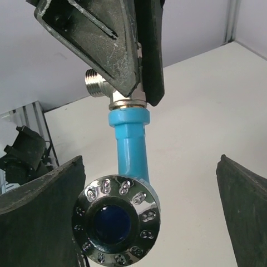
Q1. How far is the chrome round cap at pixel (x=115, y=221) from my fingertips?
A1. 0.055 m.

